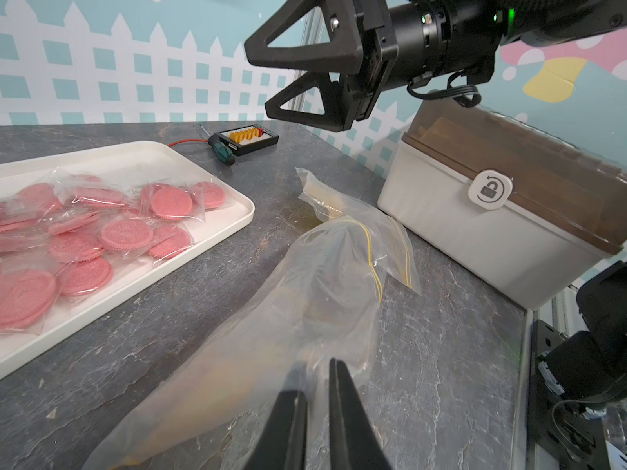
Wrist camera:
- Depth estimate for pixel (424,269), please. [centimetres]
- The camera is 42.4 centimetres from pixel (424,269).
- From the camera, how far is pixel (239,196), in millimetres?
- Around 381 millimetres.
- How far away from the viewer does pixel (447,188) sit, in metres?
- Around 0.422 metres.
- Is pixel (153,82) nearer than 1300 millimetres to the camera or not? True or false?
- True
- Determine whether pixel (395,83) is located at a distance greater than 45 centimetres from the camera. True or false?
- False
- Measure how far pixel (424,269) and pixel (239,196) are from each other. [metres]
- About 0.309 metres, straight-line.
